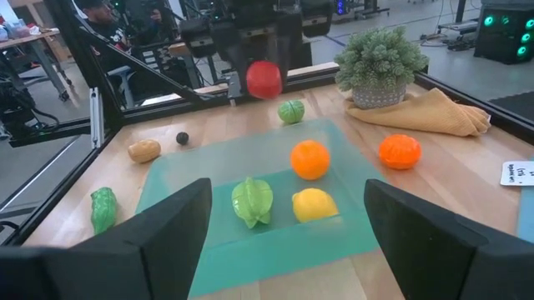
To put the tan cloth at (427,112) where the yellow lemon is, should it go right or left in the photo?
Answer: Left
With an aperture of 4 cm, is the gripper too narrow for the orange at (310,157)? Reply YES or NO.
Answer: YES
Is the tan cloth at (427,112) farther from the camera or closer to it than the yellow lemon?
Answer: Farther
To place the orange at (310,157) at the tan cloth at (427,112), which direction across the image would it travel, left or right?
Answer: Right
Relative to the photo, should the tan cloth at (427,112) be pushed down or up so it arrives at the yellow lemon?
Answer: Down
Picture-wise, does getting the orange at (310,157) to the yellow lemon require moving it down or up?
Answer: Down
